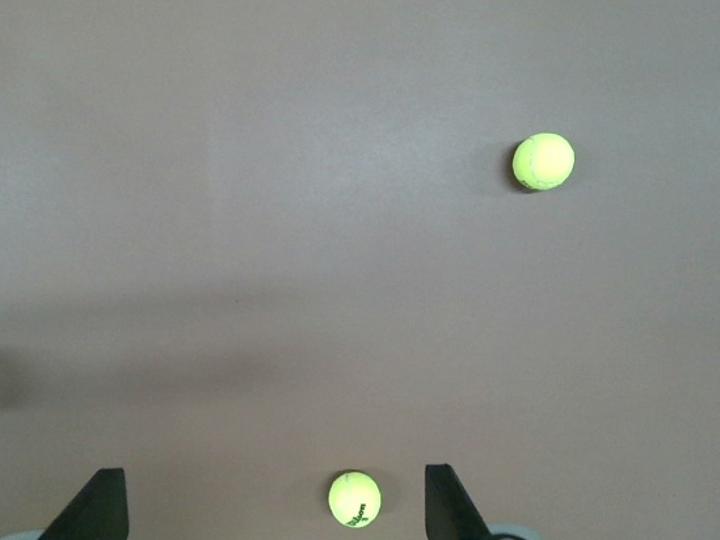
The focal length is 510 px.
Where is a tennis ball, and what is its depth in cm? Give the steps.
Location: (544, 156)
Endpoints: (543, 134), (543, 189)
Size in the image = 189 - 134 = 55 px
True size ≈ 6.2 cm
Depth = focal length · true size / size in the image = 510 · 6.2 / 55 = 57.5 cm
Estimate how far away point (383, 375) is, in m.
0.669
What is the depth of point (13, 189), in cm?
62.9
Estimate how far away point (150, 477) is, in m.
0.692
